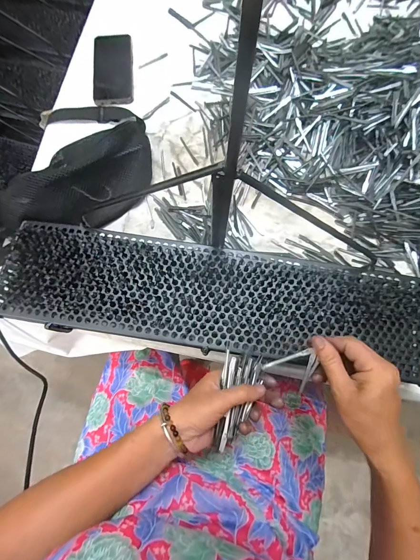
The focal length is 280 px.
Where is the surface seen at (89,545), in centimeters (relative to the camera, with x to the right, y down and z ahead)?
(-9.7, 21.3, 22.5)

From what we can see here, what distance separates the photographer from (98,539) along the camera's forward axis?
231 millimetres

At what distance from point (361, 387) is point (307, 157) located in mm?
412

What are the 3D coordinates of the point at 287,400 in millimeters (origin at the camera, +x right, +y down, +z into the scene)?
(133, 208, 483)

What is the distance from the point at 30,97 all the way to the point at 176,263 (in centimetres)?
77.2

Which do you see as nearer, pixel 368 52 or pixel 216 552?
pixel 216 552

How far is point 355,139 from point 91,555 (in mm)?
657

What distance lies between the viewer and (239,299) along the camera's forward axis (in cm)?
37.8

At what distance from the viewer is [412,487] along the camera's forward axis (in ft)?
0.82

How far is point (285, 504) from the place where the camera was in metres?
0.40

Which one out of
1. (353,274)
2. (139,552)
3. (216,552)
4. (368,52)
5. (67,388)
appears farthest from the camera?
(67,388)

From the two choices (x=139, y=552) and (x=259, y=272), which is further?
(x=259, y=272)

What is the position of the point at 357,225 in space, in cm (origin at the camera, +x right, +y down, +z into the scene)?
(25.2, -9.3, 47.8)

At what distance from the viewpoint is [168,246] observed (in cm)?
39.9

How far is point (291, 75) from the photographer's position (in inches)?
21.34

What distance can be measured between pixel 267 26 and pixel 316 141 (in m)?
0.31

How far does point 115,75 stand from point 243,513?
74.4 centimetres

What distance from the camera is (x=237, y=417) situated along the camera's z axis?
1.061 ft

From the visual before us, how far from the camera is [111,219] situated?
0.47m

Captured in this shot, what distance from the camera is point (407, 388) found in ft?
1.37

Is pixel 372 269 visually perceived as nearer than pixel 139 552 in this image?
No

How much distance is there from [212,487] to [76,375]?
2.762ft

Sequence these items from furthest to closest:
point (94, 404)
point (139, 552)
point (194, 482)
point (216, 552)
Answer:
point (94, 404)
point (194, 482)
point (216, 552)
point (139, 552)
